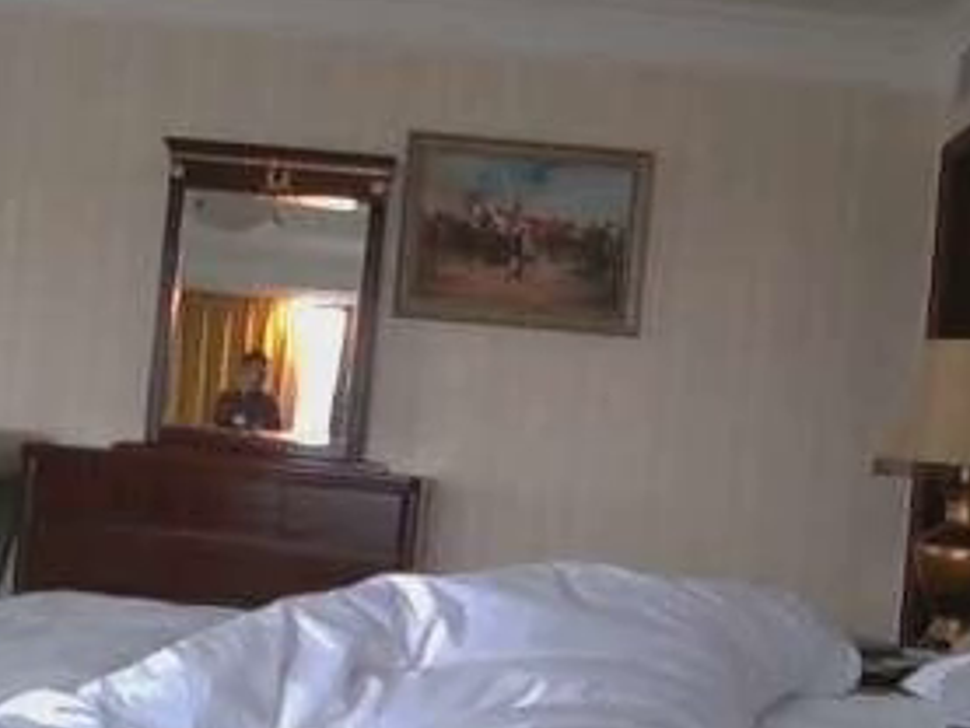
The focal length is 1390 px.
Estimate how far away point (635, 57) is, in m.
4.506
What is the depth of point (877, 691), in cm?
263.2
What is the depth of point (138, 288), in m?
4.472
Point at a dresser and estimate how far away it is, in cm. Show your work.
Location: (145, 519)
Edges: (27, 511), (414, 541)
Span in the image = √((414 - 27)² + (541 - 511)²) = 388 px
Actual span ≈ 113.1 cm
Distance = focal length × actual span / span in the image = 1390 × 113.1 / 388 = 405.2 cm
